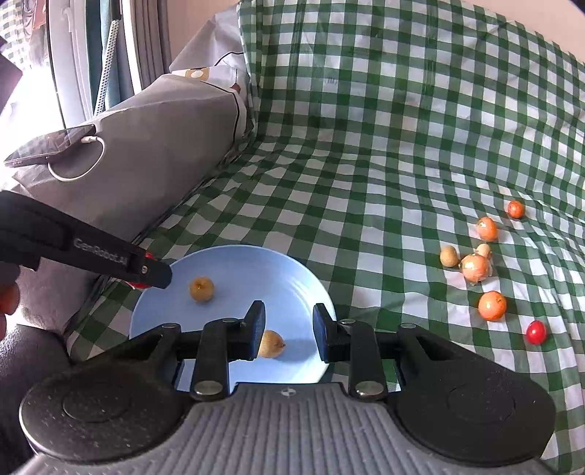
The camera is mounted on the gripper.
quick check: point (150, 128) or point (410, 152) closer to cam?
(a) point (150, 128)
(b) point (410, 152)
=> (a)
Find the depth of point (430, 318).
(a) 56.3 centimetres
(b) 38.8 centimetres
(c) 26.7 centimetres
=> (c)
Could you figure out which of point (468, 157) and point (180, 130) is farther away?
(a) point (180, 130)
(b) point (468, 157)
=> (b)
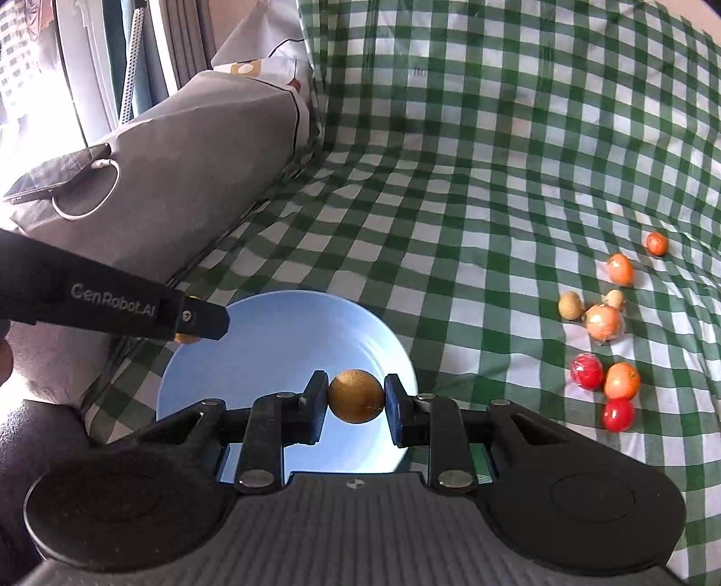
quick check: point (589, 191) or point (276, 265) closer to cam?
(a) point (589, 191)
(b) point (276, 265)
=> (b)
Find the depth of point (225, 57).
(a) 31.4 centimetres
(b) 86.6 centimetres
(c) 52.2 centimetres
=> (c)
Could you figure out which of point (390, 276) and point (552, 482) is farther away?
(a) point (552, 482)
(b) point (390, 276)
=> (b)
